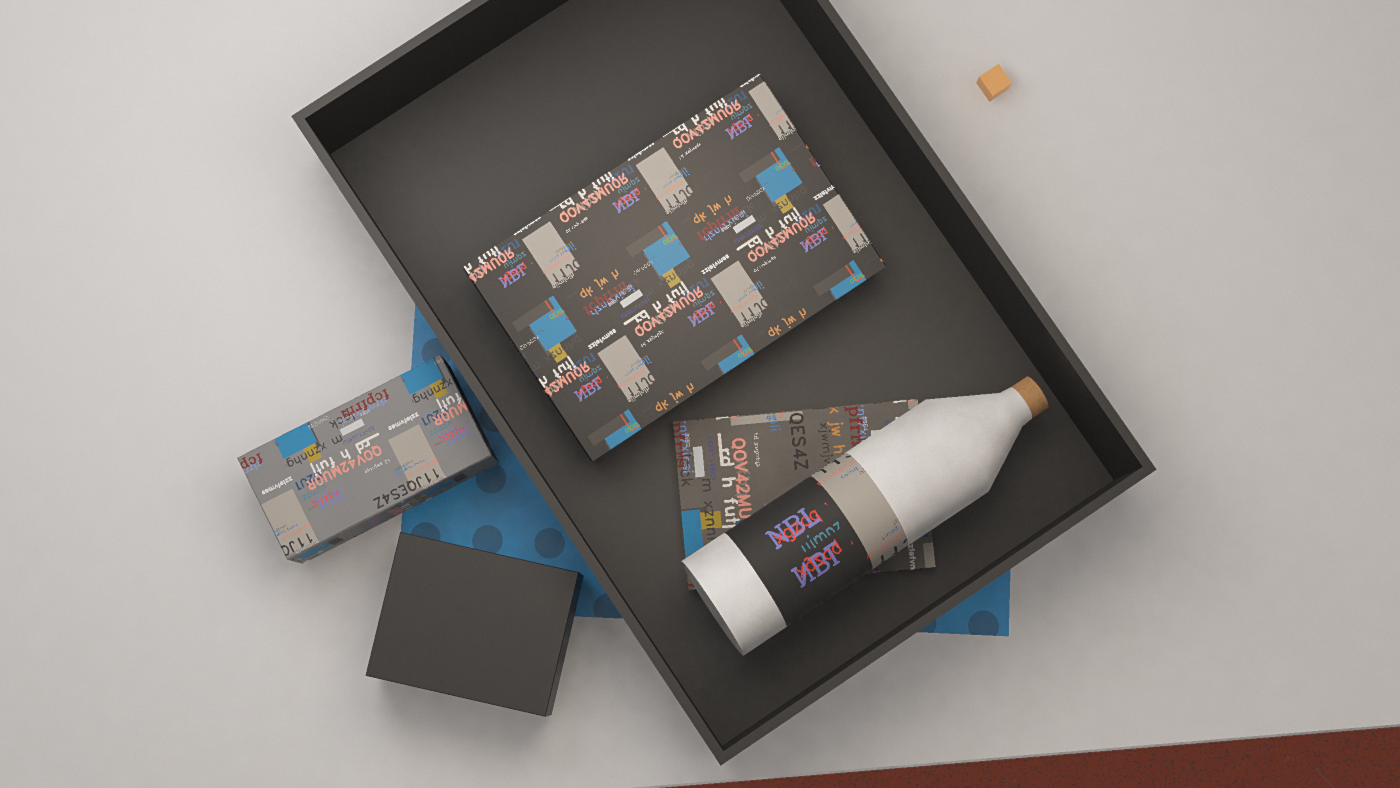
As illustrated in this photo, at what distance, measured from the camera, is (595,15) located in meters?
1.800

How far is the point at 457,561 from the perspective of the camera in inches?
65.97

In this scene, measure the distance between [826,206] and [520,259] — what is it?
0.247 metres

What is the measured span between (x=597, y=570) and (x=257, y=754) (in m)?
0.335

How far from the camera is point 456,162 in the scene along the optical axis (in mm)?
1784

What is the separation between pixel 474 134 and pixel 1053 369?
0.515 m

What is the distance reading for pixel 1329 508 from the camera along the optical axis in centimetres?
175.0

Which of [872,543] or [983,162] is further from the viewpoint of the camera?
[983,162]

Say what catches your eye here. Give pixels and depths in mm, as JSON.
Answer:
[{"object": "cube", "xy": [994, 82], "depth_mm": 1775}]

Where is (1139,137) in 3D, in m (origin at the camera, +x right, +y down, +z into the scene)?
(0.366, -0.214, 1.789)

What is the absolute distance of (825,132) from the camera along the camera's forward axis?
1.787m

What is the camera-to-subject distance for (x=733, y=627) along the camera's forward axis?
1.635 m

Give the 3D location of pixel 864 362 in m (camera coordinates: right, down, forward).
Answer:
(0.135, -0.026, 1.762)

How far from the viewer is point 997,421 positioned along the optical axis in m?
1.678

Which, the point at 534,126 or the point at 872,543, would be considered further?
the point at 534,126

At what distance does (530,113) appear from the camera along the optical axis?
1789mm

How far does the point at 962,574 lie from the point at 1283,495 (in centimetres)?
27.1
